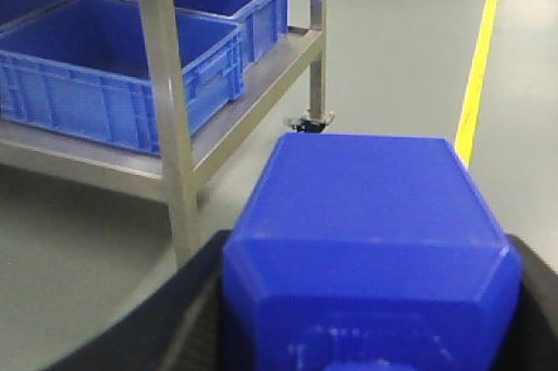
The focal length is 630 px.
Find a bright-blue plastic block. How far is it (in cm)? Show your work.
Location: (368, 253)
Endpoints: (225, 290), (518, 285)
Apparent size = √((518 - 225)² + (290 - 285)²) = 293 px
True size ≈ 4.4 cm
Distance = focal length × true size / apparent size = 630 × 4.4 / 293 = 9.5 cm
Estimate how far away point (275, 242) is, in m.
0.097
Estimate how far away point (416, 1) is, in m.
3.045
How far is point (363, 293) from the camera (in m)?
0.087
